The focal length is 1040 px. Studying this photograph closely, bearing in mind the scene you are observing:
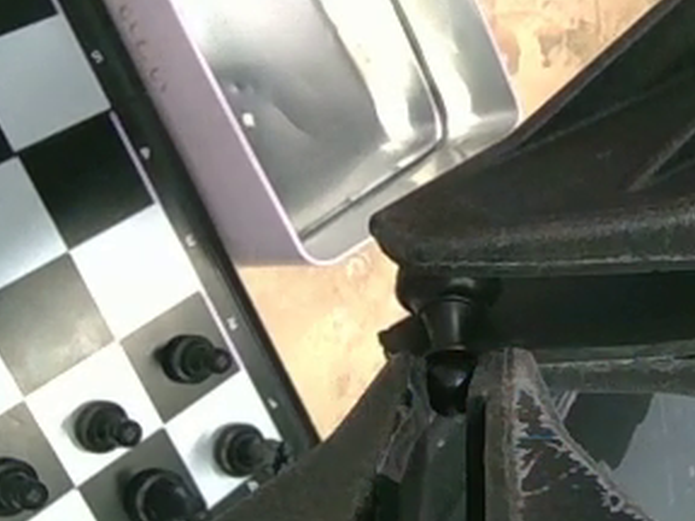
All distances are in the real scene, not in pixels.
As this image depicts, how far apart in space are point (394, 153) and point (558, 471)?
12.79 inches

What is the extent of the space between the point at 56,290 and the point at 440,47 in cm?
17.5

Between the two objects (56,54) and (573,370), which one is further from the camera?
(56,54)

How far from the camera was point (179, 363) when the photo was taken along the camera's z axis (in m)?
0.343

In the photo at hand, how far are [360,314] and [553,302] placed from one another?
10.15 inches

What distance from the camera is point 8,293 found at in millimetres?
320

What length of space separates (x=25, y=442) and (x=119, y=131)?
0.317 ft

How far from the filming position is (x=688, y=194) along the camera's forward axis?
13.8 centimetres

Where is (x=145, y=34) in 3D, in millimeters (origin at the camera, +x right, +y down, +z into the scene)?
(-61, -70, 333)

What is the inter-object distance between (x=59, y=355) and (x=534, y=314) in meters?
0.208

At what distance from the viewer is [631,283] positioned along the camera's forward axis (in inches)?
5.98

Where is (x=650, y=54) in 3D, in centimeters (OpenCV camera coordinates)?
(5.1, -3.4, 16.6)

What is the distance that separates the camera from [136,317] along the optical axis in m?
0.341

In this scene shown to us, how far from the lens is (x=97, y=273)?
334 millimetres

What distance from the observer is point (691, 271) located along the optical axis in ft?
0.497

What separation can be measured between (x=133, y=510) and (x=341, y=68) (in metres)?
0.175

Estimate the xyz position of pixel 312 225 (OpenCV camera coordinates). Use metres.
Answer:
(-0.011, -0.013, 0.392)

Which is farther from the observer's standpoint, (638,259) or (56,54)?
(56,54)

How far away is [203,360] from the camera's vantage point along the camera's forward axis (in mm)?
348

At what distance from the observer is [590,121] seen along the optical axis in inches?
6.40
